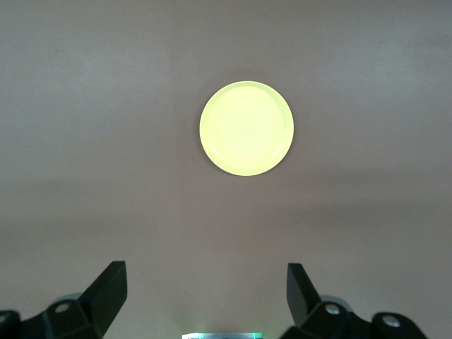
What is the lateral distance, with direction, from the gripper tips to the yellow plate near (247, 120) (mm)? The sideways correction needed to align the end effector with the yellow plate near (247, 120) is 54 mm to the right.
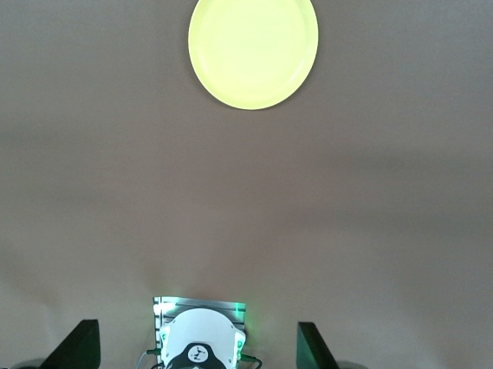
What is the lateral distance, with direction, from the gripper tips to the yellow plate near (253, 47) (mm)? The sideways correction needed to align the end effector with the yellow plate near (253, 47) is 57 mm to the right.
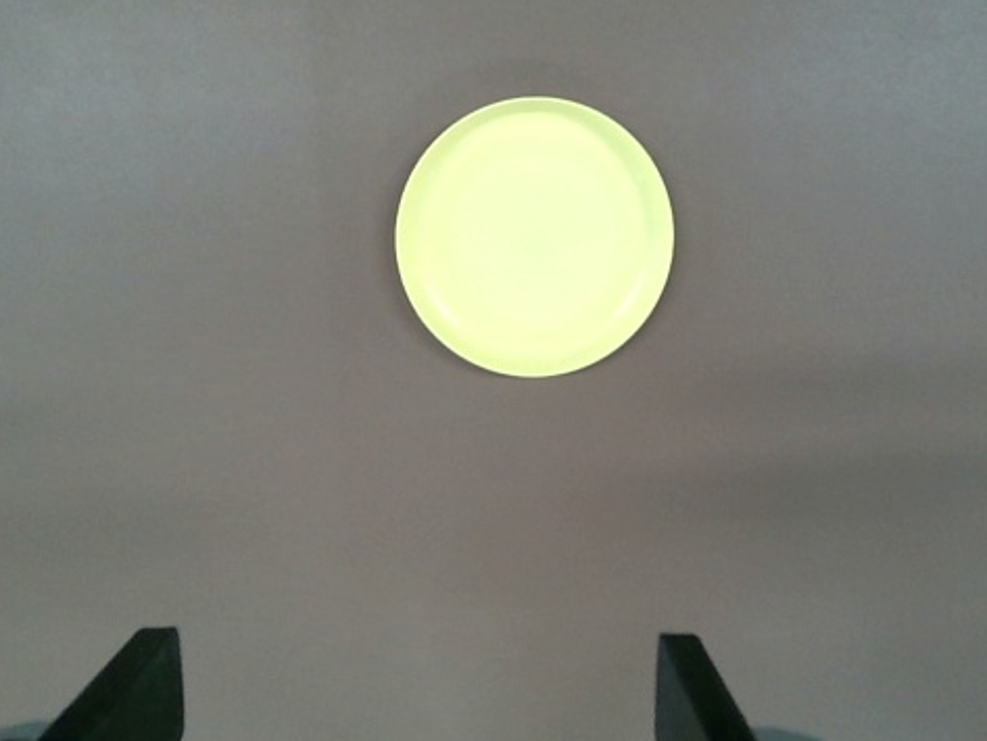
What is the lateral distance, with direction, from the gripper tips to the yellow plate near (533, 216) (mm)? The sideways correction needed to align the end effector with the yellow plate near (533, 216) is 49 mm to the right.
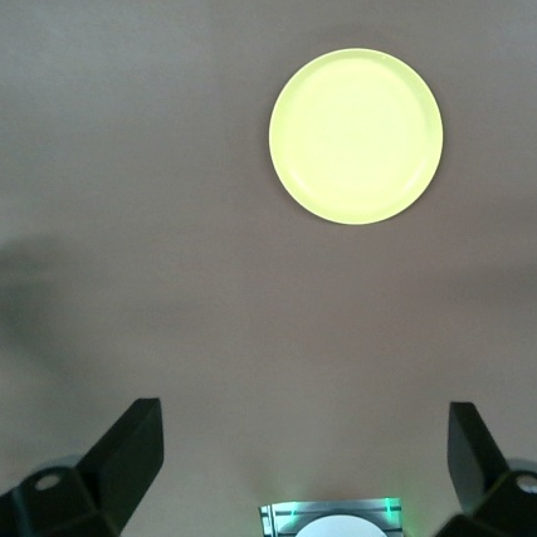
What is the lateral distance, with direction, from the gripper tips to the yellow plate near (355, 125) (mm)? The sideways correction needed to align the end effector with the yellow plate near (355, 125) is 28 mm to the right.
